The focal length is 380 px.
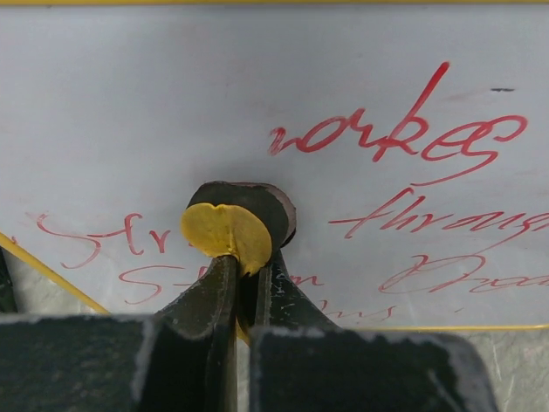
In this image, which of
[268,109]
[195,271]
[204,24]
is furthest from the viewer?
[195,271]

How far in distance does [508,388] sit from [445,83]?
1.174ft

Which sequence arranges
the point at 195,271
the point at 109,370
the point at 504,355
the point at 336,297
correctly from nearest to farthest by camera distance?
the point at 109,370 → the point at 195,271 → the point at 336,297 → the point at 504,355

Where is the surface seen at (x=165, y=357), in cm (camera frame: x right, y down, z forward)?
(-1.1, 1.6, 3.8)

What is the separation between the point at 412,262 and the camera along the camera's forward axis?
183 millimetres

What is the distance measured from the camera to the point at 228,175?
131 mm

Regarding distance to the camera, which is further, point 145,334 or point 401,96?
point 401,96

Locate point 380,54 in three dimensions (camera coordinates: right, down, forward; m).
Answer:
(0.028, -0.040, 0.099)

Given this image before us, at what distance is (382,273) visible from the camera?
0.630 feet

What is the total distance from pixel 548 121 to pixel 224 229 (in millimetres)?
102

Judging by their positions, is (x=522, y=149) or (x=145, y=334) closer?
(x=145, y=334)

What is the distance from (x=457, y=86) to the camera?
10.2 centimetres

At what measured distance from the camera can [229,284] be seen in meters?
0.098

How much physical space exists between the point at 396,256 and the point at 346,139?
8.0cm

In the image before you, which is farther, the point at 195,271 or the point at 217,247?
the point at 195,271

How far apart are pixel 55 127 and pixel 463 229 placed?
0.153m

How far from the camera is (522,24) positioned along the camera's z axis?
0.093m

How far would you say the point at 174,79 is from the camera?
103mm

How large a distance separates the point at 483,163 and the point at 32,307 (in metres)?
0.327

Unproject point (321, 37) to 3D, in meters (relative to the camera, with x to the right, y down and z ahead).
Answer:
(0.012, -0.042, 0.095)

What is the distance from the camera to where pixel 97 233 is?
0.157 metres

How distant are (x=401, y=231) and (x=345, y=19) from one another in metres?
0.096

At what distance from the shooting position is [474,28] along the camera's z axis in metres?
0.094
